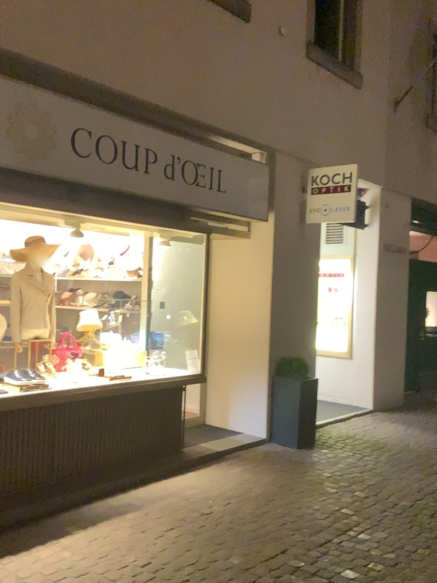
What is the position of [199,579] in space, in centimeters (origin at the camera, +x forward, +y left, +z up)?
(337, 10, -162)

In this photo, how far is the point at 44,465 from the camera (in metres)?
4.63

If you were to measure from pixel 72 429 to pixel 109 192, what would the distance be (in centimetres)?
190

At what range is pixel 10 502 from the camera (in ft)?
13.7

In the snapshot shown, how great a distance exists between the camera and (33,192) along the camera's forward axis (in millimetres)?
4273

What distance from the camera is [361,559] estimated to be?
12.0ft

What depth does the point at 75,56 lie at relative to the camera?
434 cm

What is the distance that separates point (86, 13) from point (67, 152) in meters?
1.03

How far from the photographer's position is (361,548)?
3823 millimetres

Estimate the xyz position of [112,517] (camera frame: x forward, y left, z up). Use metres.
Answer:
(4.15, 0.73, -1.56)

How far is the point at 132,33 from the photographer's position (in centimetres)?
467

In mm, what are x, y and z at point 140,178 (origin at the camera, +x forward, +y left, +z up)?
(4912, 638, 931)

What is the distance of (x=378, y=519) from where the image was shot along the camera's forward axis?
430 centimetres

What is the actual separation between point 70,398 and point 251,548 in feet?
5.84

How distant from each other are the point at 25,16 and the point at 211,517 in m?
3.66

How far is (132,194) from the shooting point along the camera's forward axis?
4885 millimetres
